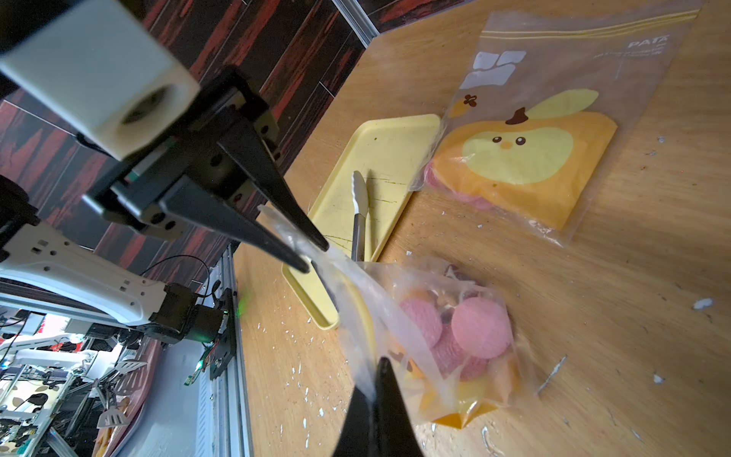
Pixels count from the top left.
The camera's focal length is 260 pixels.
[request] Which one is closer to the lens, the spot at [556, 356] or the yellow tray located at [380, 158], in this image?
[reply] The spot at [556, 356] is in front.
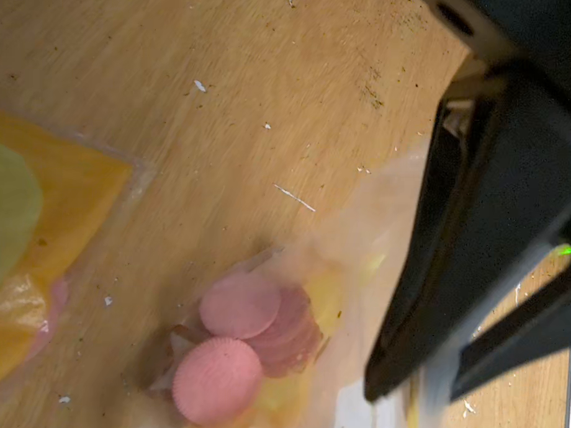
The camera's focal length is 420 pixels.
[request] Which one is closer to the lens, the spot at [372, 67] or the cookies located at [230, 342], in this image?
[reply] The cookies located at [230, 342] is in front.
